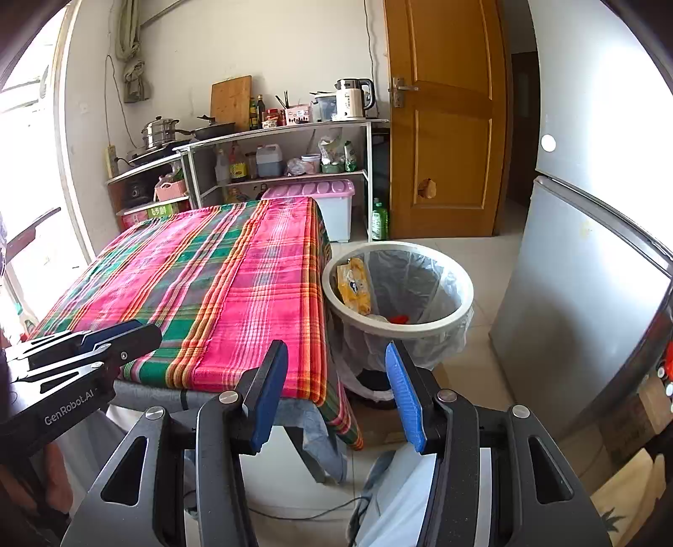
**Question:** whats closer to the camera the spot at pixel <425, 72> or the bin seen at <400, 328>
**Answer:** The bin seen at <400, 328>.

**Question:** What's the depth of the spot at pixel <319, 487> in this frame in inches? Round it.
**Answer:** ~19 in.

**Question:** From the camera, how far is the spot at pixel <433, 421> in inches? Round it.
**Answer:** ~3 in.

